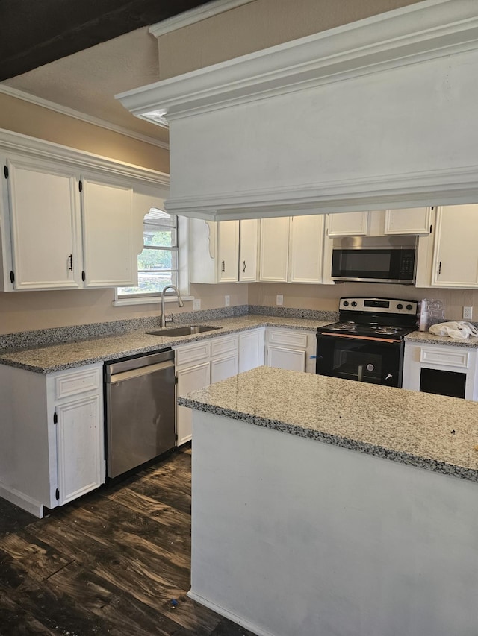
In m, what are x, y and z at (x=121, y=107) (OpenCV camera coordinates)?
(-0.84, -1.50, 2.98)

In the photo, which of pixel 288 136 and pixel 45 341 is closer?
pixel 288 136

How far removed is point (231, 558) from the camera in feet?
5.90

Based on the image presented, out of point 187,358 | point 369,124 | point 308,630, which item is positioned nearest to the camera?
point 369,124

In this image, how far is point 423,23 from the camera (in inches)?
45.8

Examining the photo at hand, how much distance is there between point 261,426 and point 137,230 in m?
2.17

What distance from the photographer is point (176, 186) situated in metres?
1.77

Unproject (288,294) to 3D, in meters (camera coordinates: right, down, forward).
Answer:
(0.57, -0.27, 4.82)

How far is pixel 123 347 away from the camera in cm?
294

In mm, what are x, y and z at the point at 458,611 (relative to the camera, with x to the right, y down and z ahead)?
(704, 942, 1339)

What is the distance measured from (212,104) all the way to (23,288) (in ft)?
5.50

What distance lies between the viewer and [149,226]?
3.92 m

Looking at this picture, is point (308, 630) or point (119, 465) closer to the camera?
point (308, 630)

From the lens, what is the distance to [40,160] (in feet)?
8.43

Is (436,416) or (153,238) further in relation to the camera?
(153,238)

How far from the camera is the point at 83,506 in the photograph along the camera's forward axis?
8.81 ft

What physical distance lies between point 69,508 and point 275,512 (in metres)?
1.63

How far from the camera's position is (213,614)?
6.12 feet

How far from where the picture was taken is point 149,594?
78.0 inches

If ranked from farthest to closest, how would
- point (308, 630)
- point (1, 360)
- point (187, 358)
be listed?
1. point (187, 358)
2. point (1, 360)
3. point (308, 630)

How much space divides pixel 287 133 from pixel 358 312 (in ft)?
9.84

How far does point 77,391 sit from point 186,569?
1.19m

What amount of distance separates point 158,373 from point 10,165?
1.64 meters
